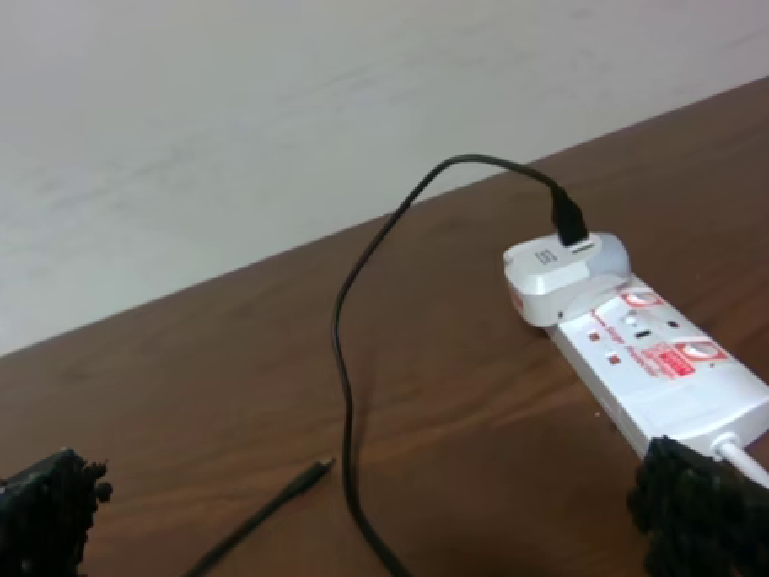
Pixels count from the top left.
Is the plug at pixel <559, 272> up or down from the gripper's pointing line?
down

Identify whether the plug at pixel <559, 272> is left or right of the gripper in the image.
right

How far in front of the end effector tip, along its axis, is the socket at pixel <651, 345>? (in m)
approximately 0.180m

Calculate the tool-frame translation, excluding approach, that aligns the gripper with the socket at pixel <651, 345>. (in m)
0.157m to the right and 0.068m down

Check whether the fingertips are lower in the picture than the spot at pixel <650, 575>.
no

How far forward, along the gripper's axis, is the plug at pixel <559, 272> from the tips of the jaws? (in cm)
approximately 23.9cm

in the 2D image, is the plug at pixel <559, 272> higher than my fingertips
yes

